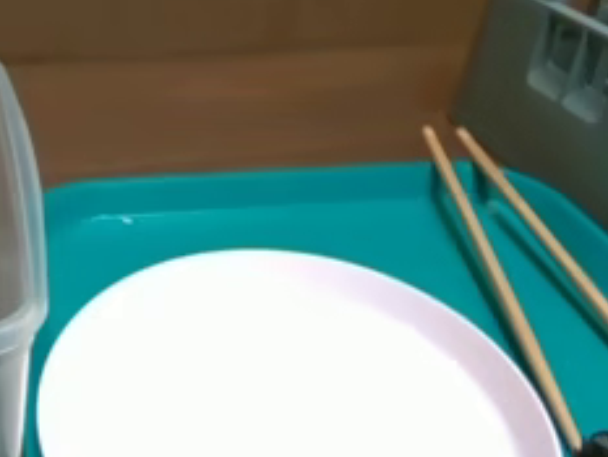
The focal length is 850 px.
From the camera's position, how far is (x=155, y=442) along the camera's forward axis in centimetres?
31.0

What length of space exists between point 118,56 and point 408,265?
297mm

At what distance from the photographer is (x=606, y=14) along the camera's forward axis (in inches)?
24.17

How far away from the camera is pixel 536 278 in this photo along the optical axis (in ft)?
1.467

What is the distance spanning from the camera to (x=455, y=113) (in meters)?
0.600

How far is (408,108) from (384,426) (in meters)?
0.314

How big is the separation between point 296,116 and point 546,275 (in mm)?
201

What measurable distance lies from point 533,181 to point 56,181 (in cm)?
26.9

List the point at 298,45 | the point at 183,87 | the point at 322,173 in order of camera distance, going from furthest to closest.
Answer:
the point at 298,45 > the point at 183,87 > the point at 322,173

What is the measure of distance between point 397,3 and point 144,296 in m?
0.423

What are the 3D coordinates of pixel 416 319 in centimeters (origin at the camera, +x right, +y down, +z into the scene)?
(4.6, 3.8, 37.8)

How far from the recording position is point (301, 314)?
14.88 inches

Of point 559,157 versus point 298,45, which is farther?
point 298,45

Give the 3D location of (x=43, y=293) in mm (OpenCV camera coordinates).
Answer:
(-70, 17, 220)

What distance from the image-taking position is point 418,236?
1.520 ft

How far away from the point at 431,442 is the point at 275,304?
87mm

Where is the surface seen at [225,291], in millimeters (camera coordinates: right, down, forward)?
(-35, 27, 374)

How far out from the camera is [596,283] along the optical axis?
456mm

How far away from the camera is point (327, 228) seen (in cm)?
45.7

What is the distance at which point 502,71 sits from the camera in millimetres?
559

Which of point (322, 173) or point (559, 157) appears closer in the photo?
point (322, 173)

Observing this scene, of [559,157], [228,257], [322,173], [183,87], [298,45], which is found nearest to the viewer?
[228,257]
